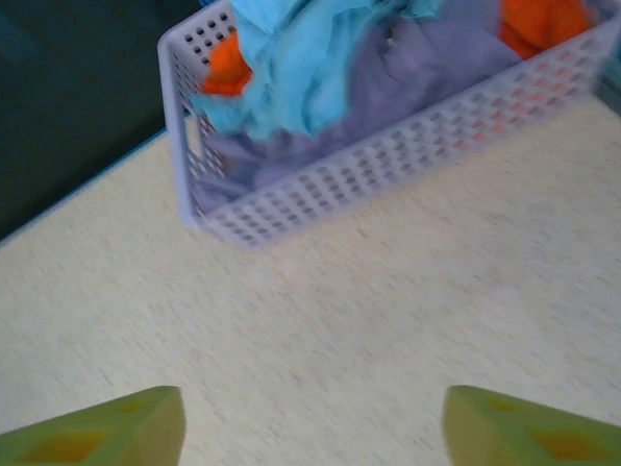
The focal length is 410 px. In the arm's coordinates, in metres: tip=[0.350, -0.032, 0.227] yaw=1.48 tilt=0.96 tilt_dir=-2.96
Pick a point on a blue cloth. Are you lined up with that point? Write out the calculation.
Blue cloth: pixel (299, 44)
Spot straight below the gripper: (430, 432)
Error right in the image ≈ -0.040 m
Error up in the image ≈ 0.246 m
Image right, in the arm's axes = (cos(yaw), sin(yaw)) = (cos(1.48), sin(1.48)) = (0.091, 0.996)
Image up, in the arm's axes = (-sin(yaw), cos(yaw)) = (-0.996, 0.091)
Move = error right * image right + error up * image up = -0.040 * (0.091, 0.996) + 0.246 * (-0.996, 0.091) = (-0.249, -0.017) m
Target = tip + move = (0.350, -0.032) + (-0.249, -0.017) = (0.101, -0.049) m
Length of the move = sqrt((-0.249)^2 + (-0.017)^2) = 0.250 m
Lined up (within 0.02 m)? 0.250 >= 0.02, so no
